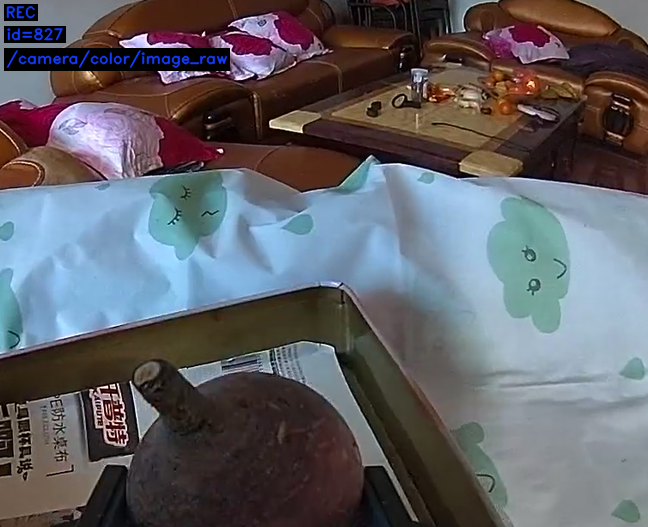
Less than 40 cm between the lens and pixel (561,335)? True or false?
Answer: True.
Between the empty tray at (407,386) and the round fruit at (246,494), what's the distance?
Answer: 9.7 cm.
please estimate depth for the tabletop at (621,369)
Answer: 22.9 cm.
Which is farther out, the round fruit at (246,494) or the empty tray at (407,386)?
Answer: The empty tray.
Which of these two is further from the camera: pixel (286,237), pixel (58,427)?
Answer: Pixel (286,237).
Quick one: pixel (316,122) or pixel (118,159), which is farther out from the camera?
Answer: Pixel (316,122).
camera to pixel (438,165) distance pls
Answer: 139.9 cm.
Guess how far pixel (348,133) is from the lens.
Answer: 153.5 cm.
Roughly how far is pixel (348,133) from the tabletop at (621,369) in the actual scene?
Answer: 137.7 cm.
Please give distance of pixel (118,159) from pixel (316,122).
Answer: 66.9 cm.
